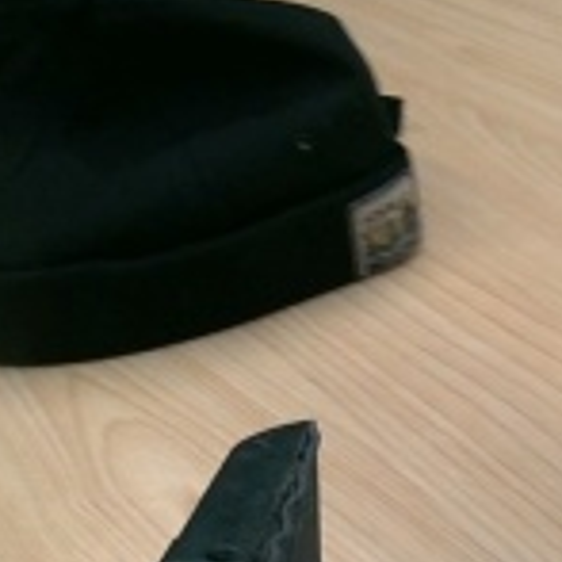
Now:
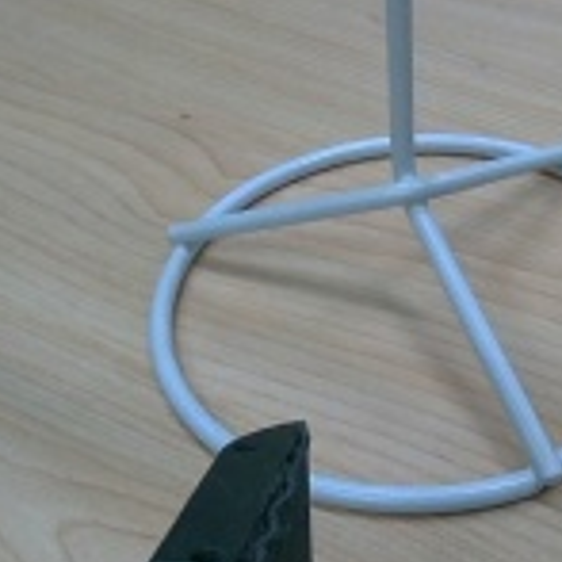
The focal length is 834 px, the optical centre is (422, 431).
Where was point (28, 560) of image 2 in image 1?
out of view
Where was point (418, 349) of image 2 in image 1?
out of view
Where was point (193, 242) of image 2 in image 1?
out of view
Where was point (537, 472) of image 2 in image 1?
out of view
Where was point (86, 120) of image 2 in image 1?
out of view
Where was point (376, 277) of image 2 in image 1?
out of view
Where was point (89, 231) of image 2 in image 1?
out of view
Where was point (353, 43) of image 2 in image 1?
out of view
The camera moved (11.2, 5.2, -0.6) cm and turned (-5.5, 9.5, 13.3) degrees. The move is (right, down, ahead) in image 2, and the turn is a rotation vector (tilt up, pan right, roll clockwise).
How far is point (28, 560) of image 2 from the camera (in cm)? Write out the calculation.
Match in image 1: out of view, so can't triangulate
Estimated depth ≈ 16.8 cm
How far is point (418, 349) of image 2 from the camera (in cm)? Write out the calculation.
Match in image 1: out of view, so can't triangulate
Estimated depth ≈ 20.1 cm
